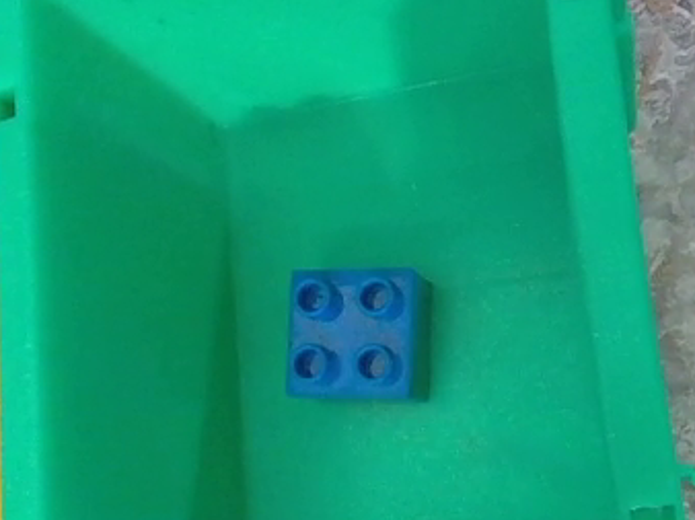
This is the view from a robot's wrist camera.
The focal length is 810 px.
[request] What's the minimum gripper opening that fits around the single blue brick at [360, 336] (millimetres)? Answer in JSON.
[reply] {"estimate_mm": 33}
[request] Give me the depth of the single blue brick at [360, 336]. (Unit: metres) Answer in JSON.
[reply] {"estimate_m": 0.193}
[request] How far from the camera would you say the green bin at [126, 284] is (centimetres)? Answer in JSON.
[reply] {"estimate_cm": 17.7}
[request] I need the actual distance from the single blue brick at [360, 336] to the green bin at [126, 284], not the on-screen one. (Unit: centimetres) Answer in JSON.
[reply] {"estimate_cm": 5.4}
